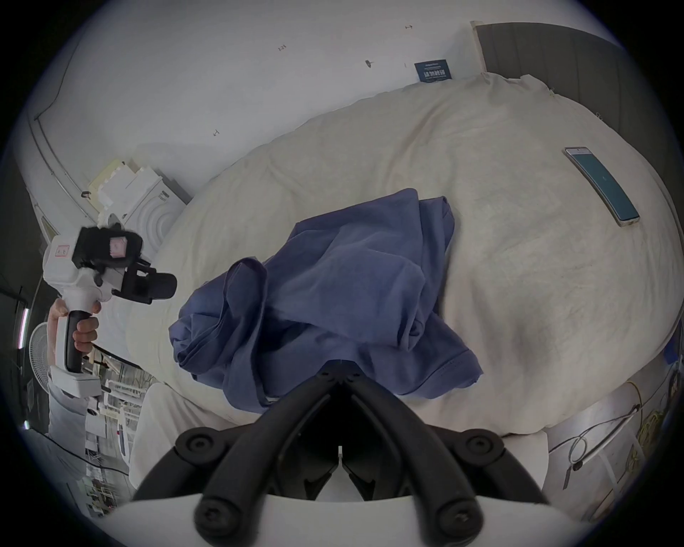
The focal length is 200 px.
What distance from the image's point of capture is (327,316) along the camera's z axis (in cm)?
13.9

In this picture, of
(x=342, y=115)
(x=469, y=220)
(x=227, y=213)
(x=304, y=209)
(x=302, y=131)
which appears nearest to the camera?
(x=469, y=220)

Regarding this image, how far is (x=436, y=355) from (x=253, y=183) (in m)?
0.62

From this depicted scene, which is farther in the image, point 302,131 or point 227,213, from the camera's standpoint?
point 302,131

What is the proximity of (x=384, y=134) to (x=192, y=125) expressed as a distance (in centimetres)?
135.0

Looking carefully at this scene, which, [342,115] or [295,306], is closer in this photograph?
[295,306]

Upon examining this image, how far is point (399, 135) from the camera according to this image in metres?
0.33

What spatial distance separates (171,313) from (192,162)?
4.406ft

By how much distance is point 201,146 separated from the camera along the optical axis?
3.208ft

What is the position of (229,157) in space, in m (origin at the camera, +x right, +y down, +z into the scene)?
(-0.747, -0.778, 1.070)

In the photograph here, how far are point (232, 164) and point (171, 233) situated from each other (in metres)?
0.61

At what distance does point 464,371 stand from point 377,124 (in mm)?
533

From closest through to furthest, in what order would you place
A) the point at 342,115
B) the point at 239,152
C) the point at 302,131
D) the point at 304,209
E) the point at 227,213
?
1. the point at 304,209
2. the point at 227,213
3. the point at 342,115
4. the point at 302,131
5. the point at 239,152

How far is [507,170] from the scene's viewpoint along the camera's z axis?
19.1cm

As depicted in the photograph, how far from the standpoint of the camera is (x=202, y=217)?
2.092 ft

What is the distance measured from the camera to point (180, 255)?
54.3cm

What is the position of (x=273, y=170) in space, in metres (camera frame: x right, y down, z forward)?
(-0.200, -0.300, 0.516)

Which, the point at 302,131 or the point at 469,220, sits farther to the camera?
the point at 302,131

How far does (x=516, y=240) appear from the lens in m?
0.15

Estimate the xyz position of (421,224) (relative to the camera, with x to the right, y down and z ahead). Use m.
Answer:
(0.074, -0.046, 0.176)

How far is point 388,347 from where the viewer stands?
0.411 ft

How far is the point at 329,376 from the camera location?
0.08m

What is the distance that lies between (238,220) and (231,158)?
3.437ft
